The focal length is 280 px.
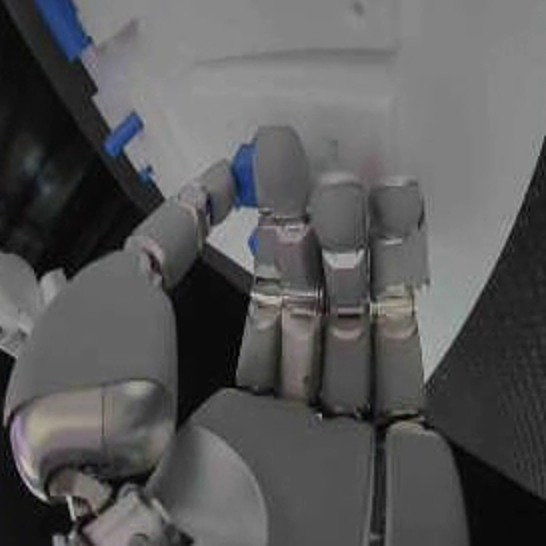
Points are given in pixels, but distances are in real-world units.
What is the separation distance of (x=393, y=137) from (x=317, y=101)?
0.030 meters

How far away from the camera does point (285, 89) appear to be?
0.104 metres

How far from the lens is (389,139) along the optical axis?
88 mm

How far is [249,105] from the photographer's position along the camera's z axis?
116mm

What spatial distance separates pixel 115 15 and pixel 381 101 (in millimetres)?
152

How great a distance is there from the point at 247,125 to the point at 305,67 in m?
0.044

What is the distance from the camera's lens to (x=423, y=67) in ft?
0.221

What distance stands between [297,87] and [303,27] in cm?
2.8

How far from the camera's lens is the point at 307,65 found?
92 millimetres

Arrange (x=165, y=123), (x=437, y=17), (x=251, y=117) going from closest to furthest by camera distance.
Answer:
(x=437, y=17)
(x=251, y=117)
(x=165, y=123)

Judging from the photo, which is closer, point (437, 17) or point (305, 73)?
point (437, 17)

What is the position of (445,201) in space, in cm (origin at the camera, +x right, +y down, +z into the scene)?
(6.9, -2.1, 9.5)

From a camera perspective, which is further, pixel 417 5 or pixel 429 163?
pixel 429 163

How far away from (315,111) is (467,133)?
0.056 metres

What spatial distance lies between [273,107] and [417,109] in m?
0.059

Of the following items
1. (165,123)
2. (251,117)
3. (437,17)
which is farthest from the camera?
(165,123)

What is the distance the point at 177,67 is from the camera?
136 mm

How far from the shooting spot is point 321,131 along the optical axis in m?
0.103

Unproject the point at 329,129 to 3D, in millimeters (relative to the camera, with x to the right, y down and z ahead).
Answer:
(23, -45, 100)

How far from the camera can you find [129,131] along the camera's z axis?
188 millimetres

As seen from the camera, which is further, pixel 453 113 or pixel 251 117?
pixel 251 117

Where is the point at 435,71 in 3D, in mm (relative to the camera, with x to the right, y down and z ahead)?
(52, -47, 66)

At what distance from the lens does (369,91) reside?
8.5 cm
